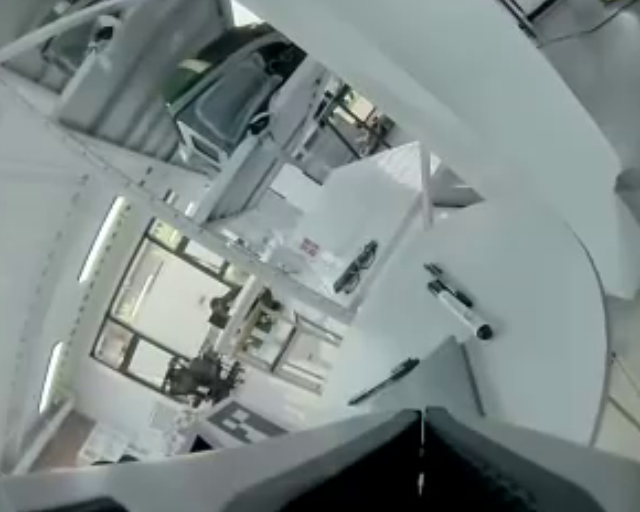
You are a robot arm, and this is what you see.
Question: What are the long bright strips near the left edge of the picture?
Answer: Ceiling lights

Question: So how far away from us is the table at pixel (x=555, y=272) in this picture (m)? Digits only.
Answer: 0.25

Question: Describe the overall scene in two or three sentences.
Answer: The photo shows a bright, mostly white indoor room seen at a steep tilt, with a pale work surface holding a few small items such as a marker and pens. Dark-framed windows or glass partitions and long ceiling lights can be seen to the left. The dark tips of a gripper reach in from the bottom edge.

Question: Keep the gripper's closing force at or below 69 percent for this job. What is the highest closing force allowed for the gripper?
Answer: The highest closing force allowed is 69 percent.

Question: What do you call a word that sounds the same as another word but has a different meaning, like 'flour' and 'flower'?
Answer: Such a word is called a homophone.

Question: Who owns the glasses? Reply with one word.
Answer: Unknown

Question: Estimate depth: the spot at (x=418, y=164). I need it in m. Digits only.
Answer: 0.97

